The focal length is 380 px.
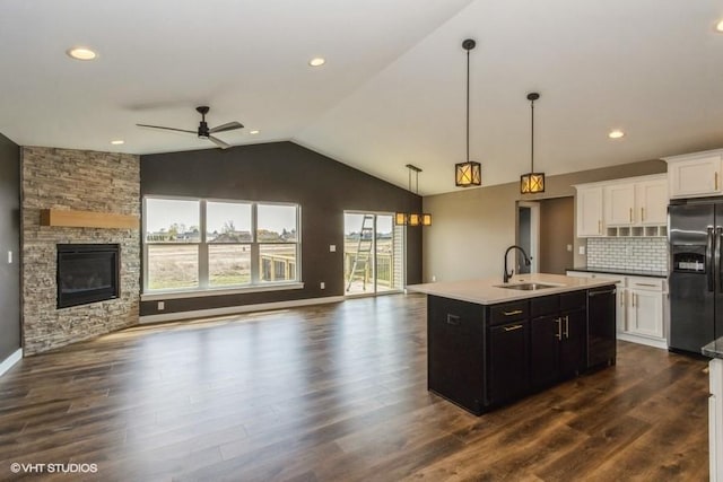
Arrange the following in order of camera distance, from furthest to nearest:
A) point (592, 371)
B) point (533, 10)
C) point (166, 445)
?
point (592, 371)
point (533, 10)
point (166, 445)

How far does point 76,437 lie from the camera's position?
8.73 feet

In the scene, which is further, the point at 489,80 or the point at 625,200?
the point at 625,200

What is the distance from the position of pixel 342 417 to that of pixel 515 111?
13.5 feet

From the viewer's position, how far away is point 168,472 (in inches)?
89.4

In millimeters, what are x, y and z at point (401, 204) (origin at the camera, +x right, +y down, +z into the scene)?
(975, -879, 9273)

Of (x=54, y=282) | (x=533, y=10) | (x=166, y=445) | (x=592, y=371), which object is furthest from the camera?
(x=54, y=282)

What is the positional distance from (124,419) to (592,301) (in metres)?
4.27

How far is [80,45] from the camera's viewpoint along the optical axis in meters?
2.34

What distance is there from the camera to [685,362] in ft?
13.7

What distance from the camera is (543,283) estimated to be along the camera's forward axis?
3.85 m

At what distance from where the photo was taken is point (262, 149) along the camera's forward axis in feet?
23.8

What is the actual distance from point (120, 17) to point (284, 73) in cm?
164

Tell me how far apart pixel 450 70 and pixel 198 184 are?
4598 mm

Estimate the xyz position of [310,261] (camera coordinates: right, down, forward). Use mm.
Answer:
(-1062, 420, 7887)

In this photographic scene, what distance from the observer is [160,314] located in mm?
6293

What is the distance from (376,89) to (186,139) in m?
2.78

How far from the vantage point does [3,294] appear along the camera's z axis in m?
4.07

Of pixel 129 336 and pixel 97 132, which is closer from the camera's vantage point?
pixel 97 132

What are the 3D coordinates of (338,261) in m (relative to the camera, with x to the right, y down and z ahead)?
(-0.50, 0.44, 8.29)

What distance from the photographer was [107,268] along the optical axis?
5.65m

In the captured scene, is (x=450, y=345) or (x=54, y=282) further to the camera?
(x=54, y=282)

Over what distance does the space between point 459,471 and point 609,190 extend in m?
4.82
